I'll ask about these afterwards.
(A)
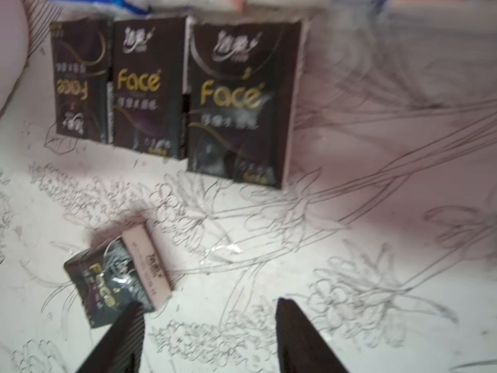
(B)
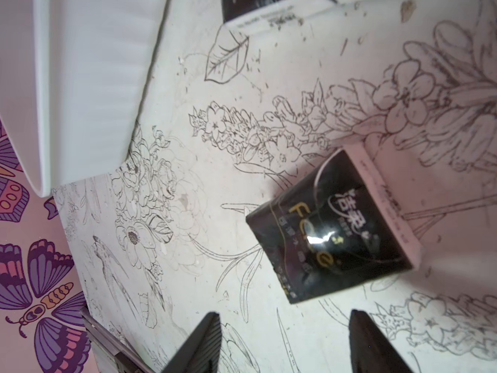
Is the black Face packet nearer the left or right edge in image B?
right
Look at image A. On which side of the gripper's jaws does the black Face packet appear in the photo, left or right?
left
